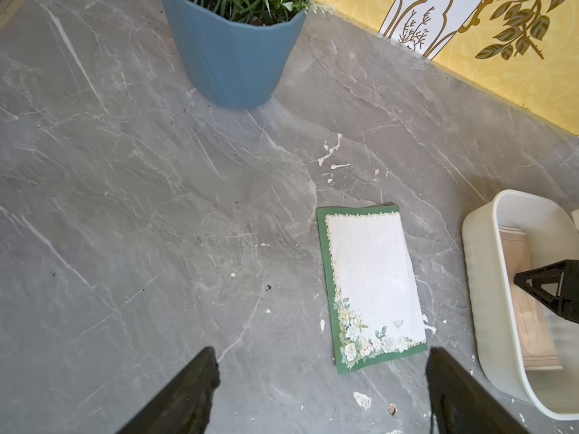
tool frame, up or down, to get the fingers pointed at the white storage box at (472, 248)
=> down
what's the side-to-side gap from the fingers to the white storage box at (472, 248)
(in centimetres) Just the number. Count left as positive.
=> -20.7
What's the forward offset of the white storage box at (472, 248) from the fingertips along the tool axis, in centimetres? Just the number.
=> 23.0
